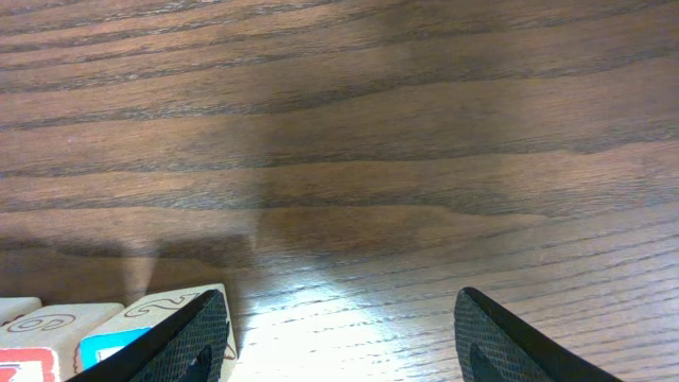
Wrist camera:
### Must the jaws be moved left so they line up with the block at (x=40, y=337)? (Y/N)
Y.

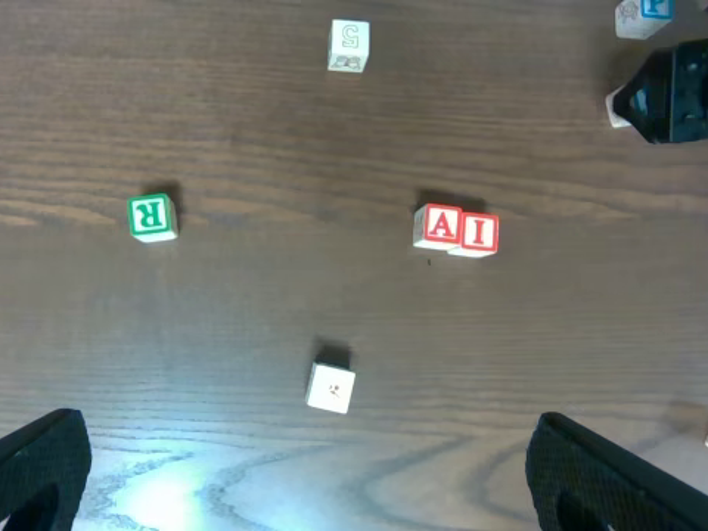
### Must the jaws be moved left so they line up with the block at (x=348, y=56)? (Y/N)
N.

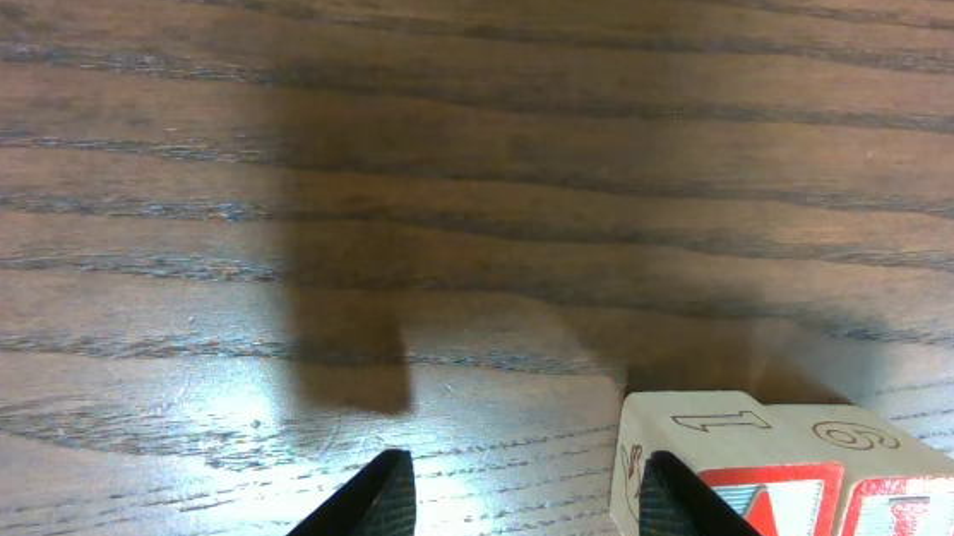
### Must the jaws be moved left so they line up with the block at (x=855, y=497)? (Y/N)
N.

